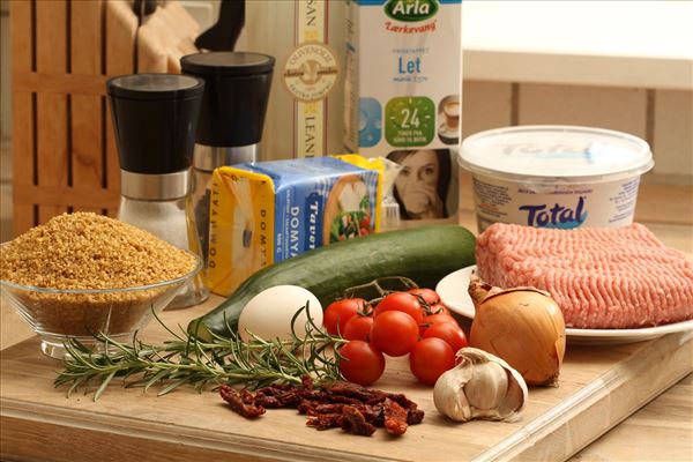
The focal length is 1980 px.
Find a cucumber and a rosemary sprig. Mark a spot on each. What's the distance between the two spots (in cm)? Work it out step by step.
Cucumber: at (350, 269), depth: about 143.1 cm
Rosemary sprig: at (200, 362), depth: about 127.7 cm
Difference in the image plane: about 11.2 cm
Depth difference = 143.1 - 127.7 = 15.4 cm
Distance = sqrt(difference in the image plane^2 + depth difference^2) = sqrt(11.2^2 + 15.4^2) = 19.0 cm
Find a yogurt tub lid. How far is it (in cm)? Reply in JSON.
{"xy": [556, 153], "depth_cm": 154.3}
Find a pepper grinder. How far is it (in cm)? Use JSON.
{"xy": [159, 159], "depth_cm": 141.5}
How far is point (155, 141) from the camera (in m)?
1.402
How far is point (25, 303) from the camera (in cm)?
130.6
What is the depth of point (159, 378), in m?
1.281
